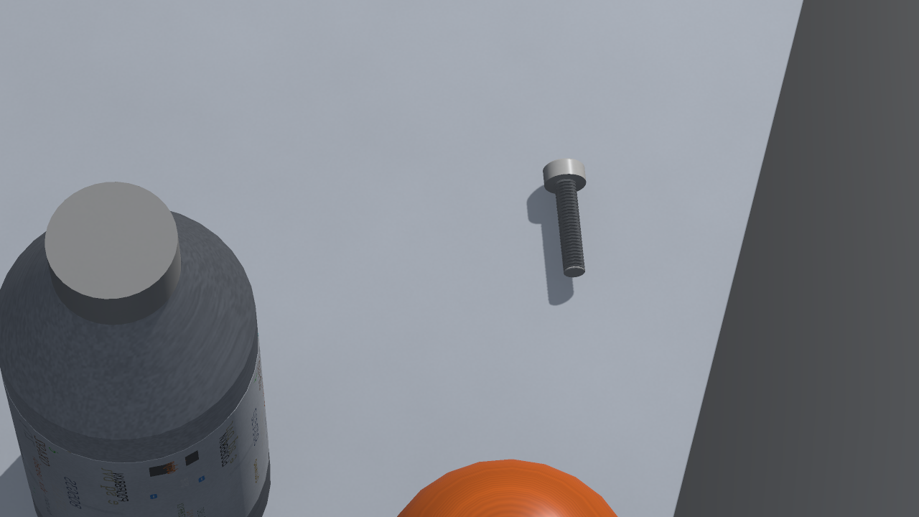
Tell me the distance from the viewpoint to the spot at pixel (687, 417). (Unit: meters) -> About 0.904 m.
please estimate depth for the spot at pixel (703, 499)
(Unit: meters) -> About 0.893 m.
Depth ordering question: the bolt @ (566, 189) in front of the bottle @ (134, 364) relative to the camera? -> No.
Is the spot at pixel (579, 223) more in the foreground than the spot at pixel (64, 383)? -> No.
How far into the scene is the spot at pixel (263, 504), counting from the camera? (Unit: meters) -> About 0.886 m.
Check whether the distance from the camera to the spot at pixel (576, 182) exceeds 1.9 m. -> No.
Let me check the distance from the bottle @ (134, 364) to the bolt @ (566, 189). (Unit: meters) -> About 0.177 m.
